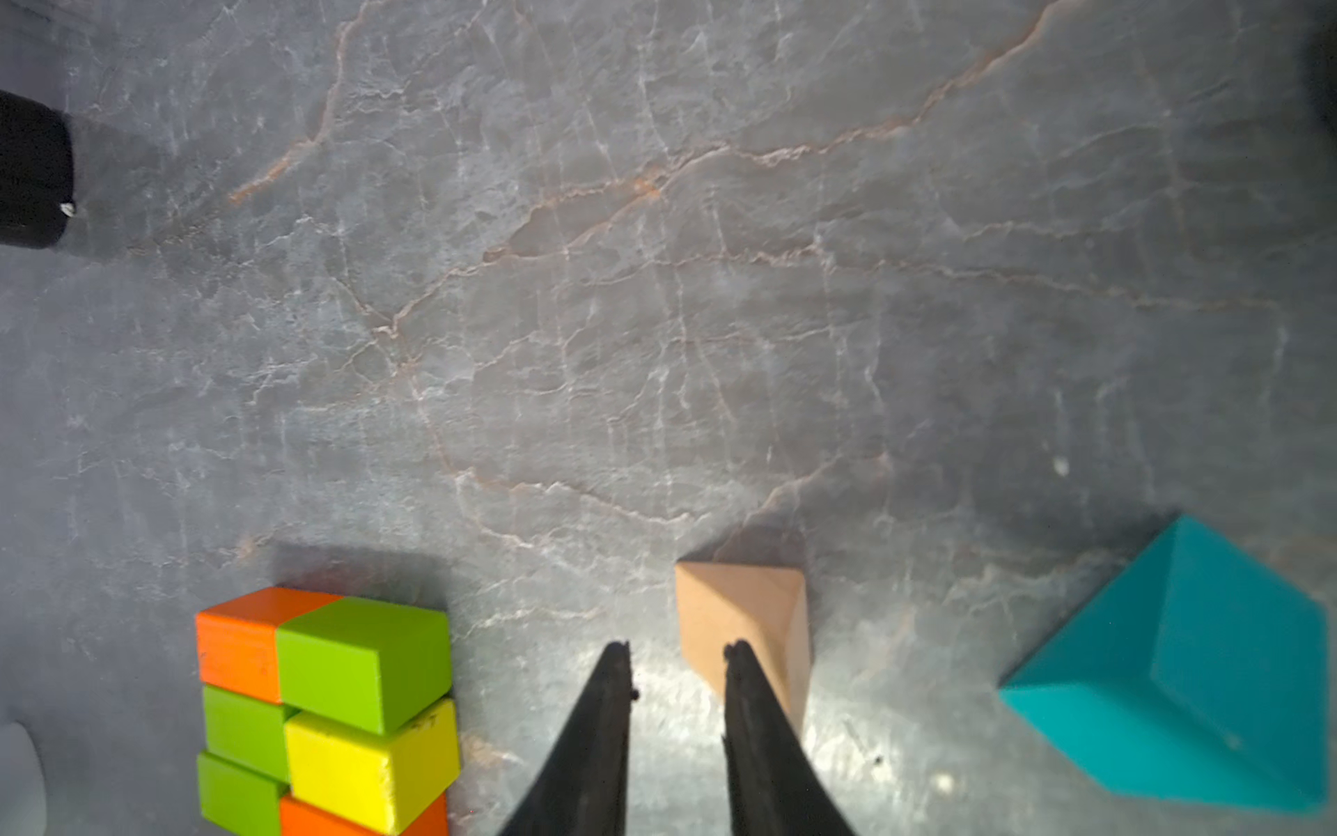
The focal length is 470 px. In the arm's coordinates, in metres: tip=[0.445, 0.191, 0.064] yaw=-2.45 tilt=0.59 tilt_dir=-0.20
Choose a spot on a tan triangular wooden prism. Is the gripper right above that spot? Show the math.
Tan triangular wooden prism: at (735, 602)
Spot straight below the gripper: (722, 605)
Gap right in the picture: about 0.003 m
Gap up in the picture: about 0.001 m
Picture right, in the arm's axes = (cos(yaw), sin(yaw)) = (cos(-2.45), sin(-2.45)) = (-0.770, -0.638)
Picture up, in the arm's axes = (-sin(yaw), cos(yaw)) = (0.638, -0.770)
Move = gap right * picture right + gap up * picture up = 0.003 * (-0.770, -0.638) + 0.001 * (0.638, -0.770) = (-0.002, -0.003) m
Goal = tip + move = (0.445, 0.191) + (-0.002, -0.003) = (0.443, 0.188) m
Length of the move = sqrt((-0.002)^2 + (-0.003)^2) = 0.004 m
Lined up (within 0.02 m)? 0.004 < 0.02, so yes
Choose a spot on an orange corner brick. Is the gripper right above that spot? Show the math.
Orange corner brick: at (234, 628)
Spot straight below the gripper: (722, 605)
Gap right in the picture: about -0.211 m
Gap up in the picture: about -0.040 m
Picture right, in the arm's axes = (cos(yaw), sin(yaw)) = (cos(-2.45), sin(-2.45)) = (-0.770, -0.638)
Picture up, in the arm's axes = (-sin(yaw), cos(yaw)) = (0.638, -0.770)
Move = gap right * picture right + gap up * picture up = -0.211 * (-0.770, -0.638) + (-0.040) * (0.638, -0.770) = (0.137, 0.165) m
Goal = tip + move = (0.445, 0.191) + (0.137, 0.165) = (0.582, 0.356) m
Length of the move = sqrt(0.137^2 + 0.165^2) = 0.214 m
Lined up (within 0.02 m)? 0.214 >= 0.02, so no
